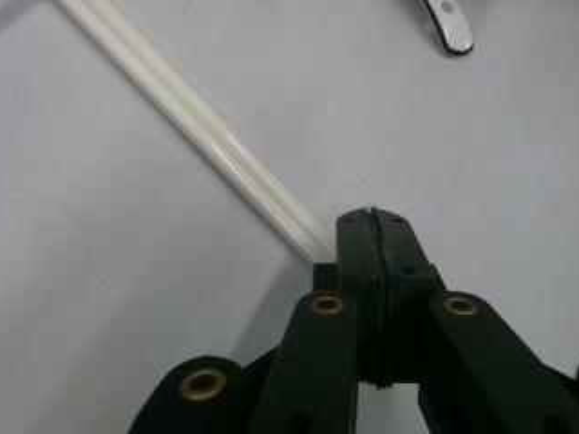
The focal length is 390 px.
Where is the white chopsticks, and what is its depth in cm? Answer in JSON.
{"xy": [196, 122], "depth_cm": 13.7}
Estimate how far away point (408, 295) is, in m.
0.078
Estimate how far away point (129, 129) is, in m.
0.132
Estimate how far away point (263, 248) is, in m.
0.120
